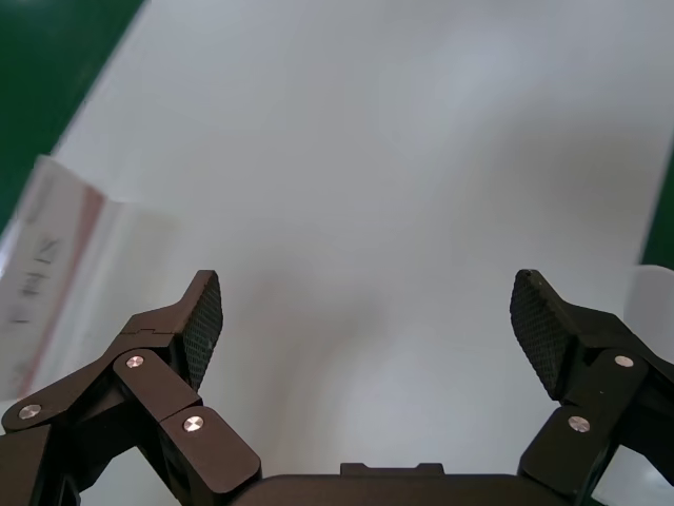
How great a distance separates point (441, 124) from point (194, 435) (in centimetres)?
44.5

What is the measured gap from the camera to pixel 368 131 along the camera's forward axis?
0.46 meters

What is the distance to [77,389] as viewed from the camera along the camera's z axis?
9.8 cm

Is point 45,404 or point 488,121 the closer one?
point 45,404

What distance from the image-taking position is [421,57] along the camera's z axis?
0.48 m

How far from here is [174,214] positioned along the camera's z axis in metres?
0.42

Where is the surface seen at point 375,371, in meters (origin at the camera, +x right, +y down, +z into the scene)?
(0.034, 0.106, 0.410)

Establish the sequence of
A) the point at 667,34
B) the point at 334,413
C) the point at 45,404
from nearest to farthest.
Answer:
the point at 45,404, the point at 334,413, the point at 667,34

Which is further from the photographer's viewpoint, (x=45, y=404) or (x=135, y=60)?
(x=135, y=60)

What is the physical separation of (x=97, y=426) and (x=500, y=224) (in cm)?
43.1

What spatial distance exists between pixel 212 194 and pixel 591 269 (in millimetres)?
386

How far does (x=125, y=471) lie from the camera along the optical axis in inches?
14.76

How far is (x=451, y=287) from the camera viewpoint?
1.443 feet

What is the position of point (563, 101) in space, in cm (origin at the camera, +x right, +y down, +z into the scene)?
(24.8, -16.5, 50.4)

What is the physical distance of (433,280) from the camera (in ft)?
1.44

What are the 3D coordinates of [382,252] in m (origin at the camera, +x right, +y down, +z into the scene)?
(0.043, 0.000, 0.435)

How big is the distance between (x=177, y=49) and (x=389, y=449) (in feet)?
1.41

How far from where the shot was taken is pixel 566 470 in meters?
0.07

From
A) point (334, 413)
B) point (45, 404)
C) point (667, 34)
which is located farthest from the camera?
point (667, 34)

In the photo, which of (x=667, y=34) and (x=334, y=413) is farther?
(x=667, y=34)

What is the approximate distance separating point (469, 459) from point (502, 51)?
0.42 m

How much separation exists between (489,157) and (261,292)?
0.27 metres

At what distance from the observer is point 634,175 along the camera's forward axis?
501 millimetres
